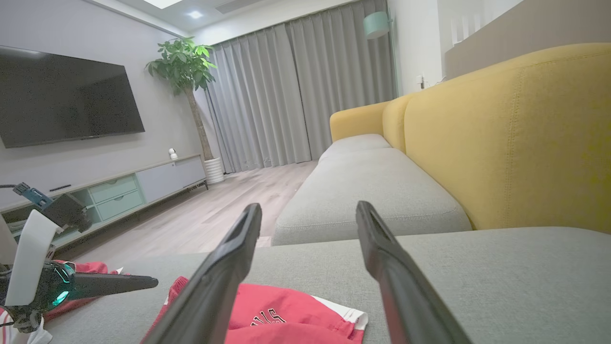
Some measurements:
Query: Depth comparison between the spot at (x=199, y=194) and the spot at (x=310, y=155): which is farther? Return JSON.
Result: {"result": "spot at (x=310, y=155)"}
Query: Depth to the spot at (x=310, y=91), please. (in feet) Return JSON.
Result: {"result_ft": 12}
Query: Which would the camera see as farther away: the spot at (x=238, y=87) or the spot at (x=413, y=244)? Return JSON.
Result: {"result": "spot at (x=238, y=87)"}
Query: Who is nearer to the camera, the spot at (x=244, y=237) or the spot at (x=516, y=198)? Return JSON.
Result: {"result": "spot at (x=244, y=237)"}
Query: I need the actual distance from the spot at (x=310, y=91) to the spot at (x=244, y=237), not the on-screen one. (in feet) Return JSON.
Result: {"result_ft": 13}
